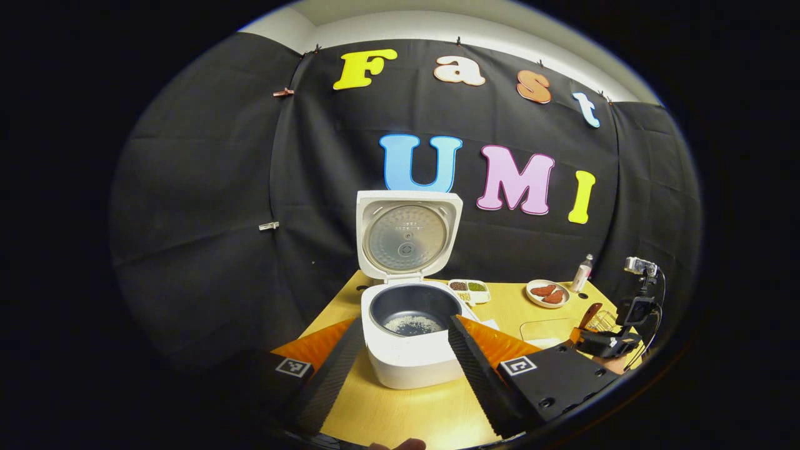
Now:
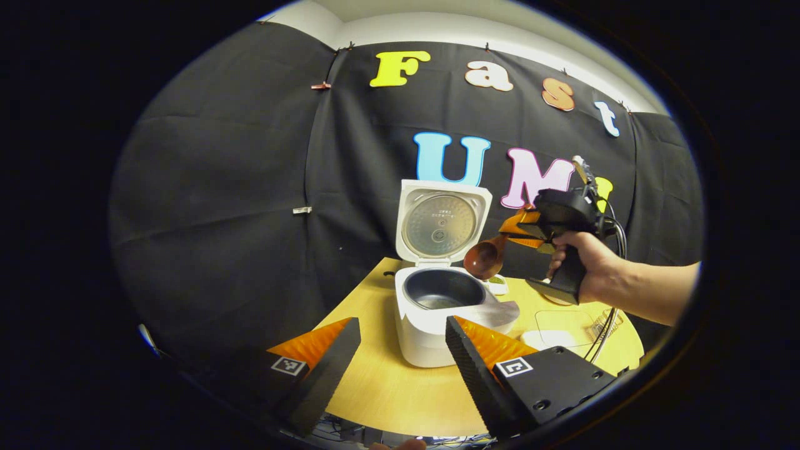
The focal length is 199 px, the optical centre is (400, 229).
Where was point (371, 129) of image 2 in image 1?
[335, 134]
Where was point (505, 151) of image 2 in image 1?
[479, 149]
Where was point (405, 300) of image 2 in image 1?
[371, 323]
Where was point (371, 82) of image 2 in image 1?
[335, 85]
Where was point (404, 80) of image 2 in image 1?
[368, 80]
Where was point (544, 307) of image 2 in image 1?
[530, 315]
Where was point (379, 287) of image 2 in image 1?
[351, 304]
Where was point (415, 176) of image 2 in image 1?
[382, 182]
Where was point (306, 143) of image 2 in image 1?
[269, 154]
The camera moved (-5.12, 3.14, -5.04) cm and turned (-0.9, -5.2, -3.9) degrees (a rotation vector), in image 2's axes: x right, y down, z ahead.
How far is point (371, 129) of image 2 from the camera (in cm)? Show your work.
In image 1: (335, 134)
Lens distortion: too large to triangulate
Estimated depth ≈ 83.2 cm
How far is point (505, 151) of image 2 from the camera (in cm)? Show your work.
In image 1: (479, 149)
Lens distortion: too large to triangulate
Estimated depth ≈ 73.0 cm
